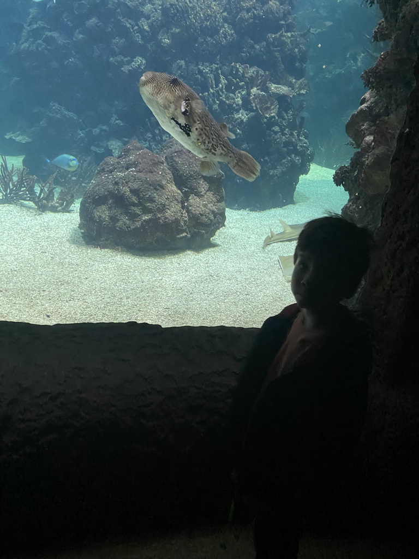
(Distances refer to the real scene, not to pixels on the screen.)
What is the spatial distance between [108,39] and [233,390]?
56.9 feet

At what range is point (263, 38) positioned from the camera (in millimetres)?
13672

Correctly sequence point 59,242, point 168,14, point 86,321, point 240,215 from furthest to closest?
point 168,14 → point 240,215 → point 59,242 → point 86,321

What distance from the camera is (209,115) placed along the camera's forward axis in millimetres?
2299

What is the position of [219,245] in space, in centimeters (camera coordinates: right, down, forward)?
(22, -78, 781)

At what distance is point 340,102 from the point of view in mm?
18141

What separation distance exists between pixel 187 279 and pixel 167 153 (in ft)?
14.1

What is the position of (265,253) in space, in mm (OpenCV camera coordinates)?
(1231, -582, 7352)

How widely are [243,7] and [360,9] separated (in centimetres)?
951

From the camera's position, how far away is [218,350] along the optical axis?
1.92 meters

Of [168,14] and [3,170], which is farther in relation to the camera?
[168,14]

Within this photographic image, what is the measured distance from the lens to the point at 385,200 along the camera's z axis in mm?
1762

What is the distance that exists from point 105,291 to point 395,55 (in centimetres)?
442

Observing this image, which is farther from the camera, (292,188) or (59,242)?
(292,188)

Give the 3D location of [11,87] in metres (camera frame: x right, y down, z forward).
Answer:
(-9.19, -8.91, 15.52)

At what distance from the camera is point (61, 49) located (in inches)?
584

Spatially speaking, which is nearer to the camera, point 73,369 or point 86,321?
point 73,369

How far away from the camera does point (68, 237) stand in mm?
7387

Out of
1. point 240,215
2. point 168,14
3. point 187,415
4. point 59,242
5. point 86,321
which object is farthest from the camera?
point 168,14

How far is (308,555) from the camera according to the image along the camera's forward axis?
67.7 inches

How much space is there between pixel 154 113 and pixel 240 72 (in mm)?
13014

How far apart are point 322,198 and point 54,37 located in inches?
535

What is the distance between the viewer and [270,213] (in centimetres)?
1118
